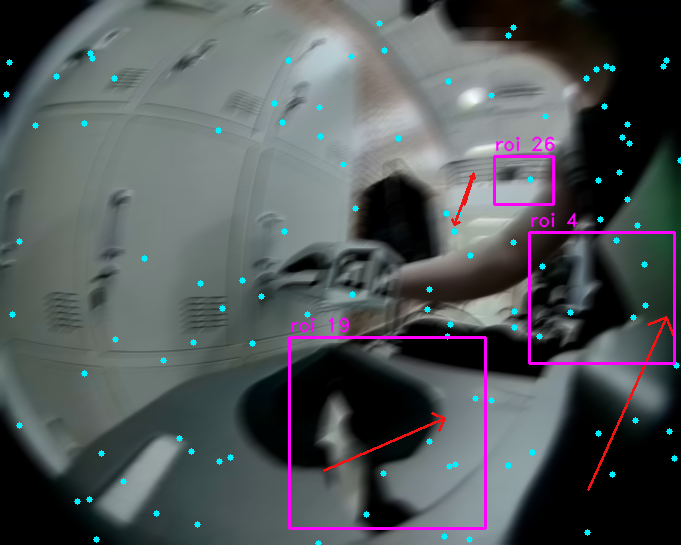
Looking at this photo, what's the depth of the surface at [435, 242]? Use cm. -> 87.2 cm
